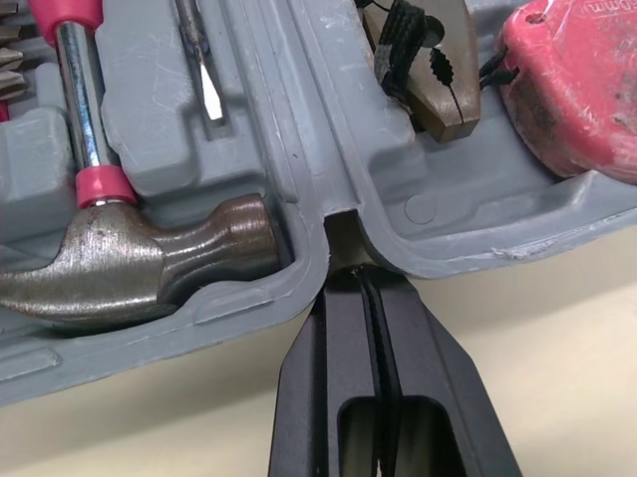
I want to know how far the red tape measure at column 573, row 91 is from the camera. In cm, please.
About 9.3 cm.
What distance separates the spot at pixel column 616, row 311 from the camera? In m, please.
About 0.113 m.
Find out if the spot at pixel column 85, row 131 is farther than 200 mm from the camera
Nope.
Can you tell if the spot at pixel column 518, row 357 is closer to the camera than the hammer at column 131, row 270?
Nope.
